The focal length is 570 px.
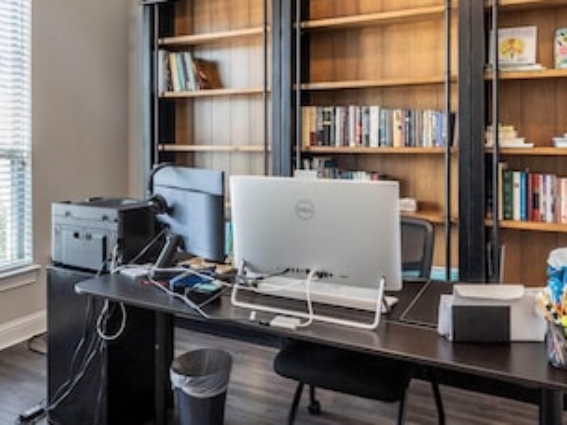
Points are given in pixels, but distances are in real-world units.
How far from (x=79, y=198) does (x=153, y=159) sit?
59cm

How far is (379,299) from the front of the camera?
1.76m

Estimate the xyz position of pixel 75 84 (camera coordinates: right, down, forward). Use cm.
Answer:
(-140, -86, 358)

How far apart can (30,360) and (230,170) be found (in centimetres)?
171

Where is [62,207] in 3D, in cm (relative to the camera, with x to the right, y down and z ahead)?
(-96, -2, 237)

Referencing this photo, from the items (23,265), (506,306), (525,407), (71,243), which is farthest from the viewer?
(23,265)

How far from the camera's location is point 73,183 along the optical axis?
365 centimetres

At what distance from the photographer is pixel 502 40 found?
9.64 ft

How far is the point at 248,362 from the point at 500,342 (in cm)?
174

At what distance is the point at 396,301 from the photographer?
6.68 feet

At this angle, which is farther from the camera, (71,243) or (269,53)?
(269,53)

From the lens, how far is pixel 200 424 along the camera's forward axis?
7.24ft

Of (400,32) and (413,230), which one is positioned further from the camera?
(400,32)

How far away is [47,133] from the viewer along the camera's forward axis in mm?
3391

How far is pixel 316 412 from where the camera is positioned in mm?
2646

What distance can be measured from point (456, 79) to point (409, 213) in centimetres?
74

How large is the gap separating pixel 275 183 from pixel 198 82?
2.10 meters

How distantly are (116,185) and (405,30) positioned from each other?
7.29 ft

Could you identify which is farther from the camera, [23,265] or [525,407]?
[23,265]

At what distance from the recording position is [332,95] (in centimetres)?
346

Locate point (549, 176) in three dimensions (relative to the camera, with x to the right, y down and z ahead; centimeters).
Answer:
(123, -19, 290)

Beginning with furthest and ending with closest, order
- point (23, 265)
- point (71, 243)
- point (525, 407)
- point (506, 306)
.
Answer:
point (23, 265) > point (525, 407) > point (71, 243) > point (506, 306)

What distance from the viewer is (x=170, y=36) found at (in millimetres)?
3810
